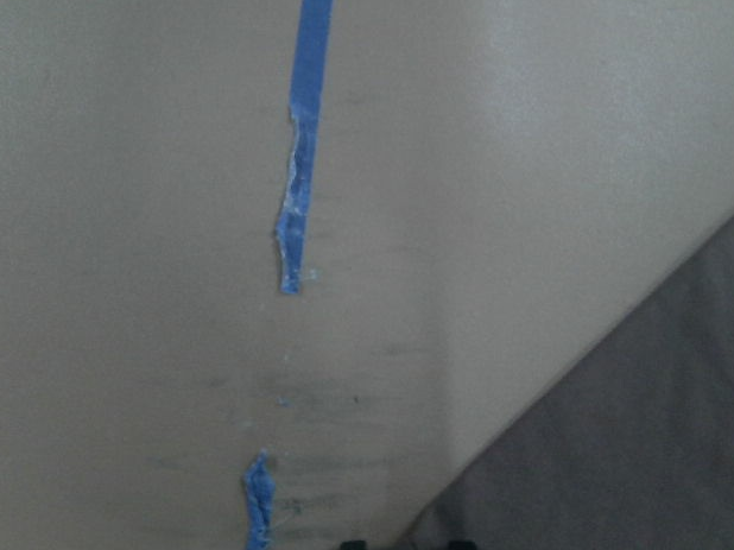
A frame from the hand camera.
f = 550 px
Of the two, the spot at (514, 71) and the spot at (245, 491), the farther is the spot at (514, 71).
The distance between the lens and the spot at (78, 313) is 160 mm.
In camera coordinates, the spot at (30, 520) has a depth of 149 mm.
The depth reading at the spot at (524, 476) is 160 mm.
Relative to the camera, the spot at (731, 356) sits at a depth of 171 mm.
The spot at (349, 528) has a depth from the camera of 155 mm.
